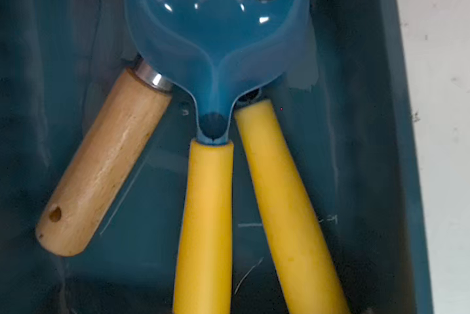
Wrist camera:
Would a gripper entering from the right border of the photo reach the wooden handle seen at (101, 174) sooner than one entering from the left border? Format: JSON
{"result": "no"}
Which way should the wrist shift in the image, left or right, to go from hovering above the wooden handle seen at (101, 174) to hovering above the hand rake seen at (211, 85)? Format: JSON
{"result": "right"}
